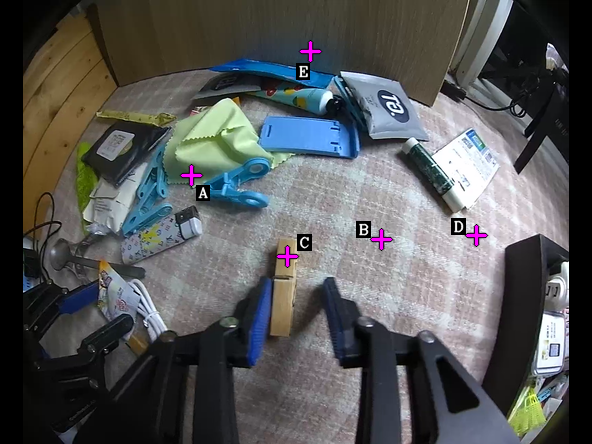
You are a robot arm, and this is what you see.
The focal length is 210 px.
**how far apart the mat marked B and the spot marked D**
3.5 in

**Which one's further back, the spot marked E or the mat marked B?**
the spot marked E

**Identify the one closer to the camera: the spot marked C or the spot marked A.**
the spot marked C

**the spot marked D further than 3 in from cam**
yep

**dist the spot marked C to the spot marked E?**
7.9 in

